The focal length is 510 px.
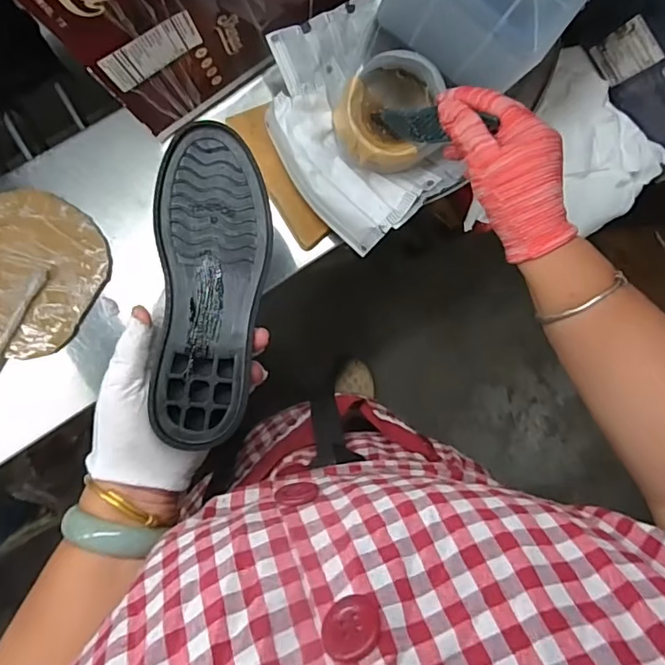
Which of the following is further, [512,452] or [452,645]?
[512,452]

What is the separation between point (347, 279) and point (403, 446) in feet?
2.77

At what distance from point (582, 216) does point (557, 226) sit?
0.721 ft

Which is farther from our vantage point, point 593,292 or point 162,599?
point 593,292

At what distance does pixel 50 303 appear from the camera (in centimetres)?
50.0

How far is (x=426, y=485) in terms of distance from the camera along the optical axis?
0.28 metres

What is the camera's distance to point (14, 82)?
1.683ft

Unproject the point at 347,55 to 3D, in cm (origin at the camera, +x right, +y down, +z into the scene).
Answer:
(1.5, -28.2, 47.5)

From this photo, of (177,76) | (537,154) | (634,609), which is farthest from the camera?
(177,76)

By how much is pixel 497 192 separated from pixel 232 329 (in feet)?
0.67

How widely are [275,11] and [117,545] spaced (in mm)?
454

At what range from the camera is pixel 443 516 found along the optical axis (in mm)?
254

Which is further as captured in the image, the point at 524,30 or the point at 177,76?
the point at 177,76

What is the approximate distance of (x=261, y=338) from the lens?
35.1 centimetres

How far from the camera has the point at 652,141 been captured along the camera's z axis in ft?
1.59

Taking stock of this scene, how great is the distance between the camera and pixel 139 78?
0.40 metres

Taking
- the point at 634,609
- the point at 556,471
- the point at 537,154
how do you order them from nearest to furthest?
1. the point at 634,609
2. the point at 537,154
3. the point at 556,471

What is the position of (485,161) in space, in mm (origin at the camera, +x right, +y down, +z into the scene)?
(107, -121, 337)

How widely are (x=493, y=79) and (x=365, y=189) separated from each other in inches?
5.77

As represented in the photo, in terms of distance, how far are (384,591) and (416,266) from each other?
1075 mm

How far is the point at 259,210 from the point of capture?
14.18 inches

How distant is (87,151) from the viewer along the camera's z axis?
0.50 meters

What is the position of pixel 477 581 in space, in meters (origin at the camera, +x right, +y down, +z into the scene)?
(0.061, 0.101, 0.232)
